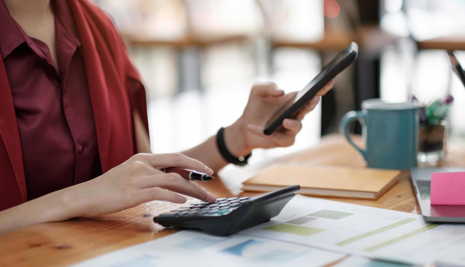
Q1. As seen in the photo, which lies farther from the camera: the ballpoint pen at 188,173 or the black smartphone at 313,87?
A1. The black smartphone lies farther out.

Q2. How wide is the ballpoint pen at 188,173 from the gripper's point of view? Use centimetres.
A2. 1.1cm wide.

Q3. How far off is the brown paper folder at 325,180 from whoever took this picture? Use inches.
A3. The depth is 35.4in.

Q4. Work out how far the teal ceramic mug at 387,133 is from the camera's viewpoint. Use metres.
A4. It's 1.001m away.

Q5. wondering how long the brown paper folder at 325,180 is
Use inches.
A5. I'd guess 7.8in.

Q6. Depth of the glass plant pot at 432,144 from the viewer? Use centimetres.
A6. It's roughly 104.0cm from the lens.

